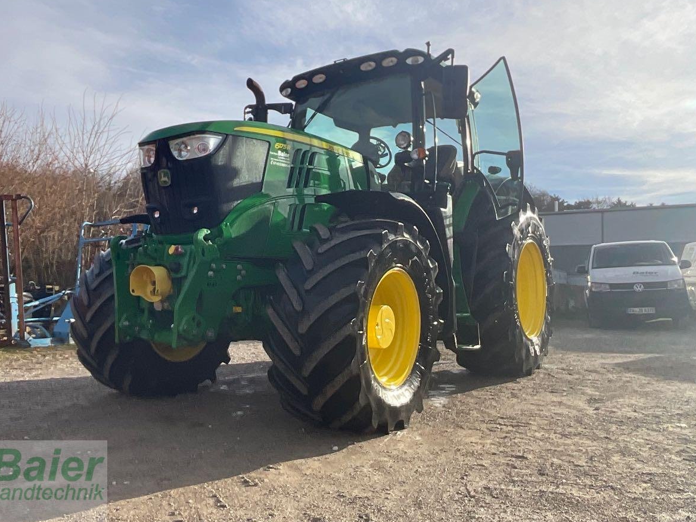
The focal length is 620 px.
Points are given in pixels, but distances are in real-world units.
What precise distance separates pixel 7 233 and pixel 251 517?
27.8 ft

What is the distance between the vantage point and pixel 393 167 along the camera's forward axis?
5569mm

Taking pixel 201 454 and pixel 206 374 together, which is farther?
pixel 206 374

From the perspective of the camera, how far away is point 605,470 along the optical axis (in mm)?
3405

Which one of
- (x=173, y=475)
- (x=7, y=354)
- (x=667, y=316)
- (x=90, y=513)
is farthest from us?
(x=667, y=316)

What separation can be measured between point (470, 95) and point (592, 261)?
7.28m

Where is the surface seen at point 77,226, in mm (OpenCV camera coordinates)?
(-5830, -753, 13272)

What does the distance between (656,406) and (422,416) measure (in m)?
1.89

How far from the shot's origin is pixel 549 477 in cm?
331

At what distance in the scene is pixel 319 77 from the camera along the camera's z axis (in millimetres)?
5563

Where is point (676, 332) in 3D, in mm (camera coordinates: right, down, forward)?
(5472, 1185, 10359)

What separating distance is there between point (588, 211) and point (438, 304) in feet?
70.7

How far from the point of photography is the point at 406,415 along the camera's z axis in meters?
4.11

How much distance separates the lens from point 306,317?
11.7ft

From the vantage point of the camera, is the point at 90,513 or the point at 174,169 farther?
the point at 174,169

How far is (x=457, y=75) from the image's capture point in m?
4.95

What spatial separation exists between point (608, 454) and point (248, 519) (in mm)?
2184

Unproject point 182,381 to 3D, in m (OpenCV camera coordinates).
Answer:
(-1.42, 1.03, 5.29)

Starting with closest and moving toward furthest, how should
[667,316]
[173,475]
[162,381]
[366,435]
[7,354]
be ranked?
[173,475]
[366,435]
[162,381]
[7,354]
[667,316]

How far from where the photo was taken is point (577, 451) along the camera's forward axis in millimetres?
3753

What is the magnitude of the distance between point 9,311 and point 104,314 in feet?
17.8

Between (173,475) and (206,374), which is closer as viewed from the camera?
(173,475)

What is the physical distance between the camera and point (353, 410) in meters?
3.73
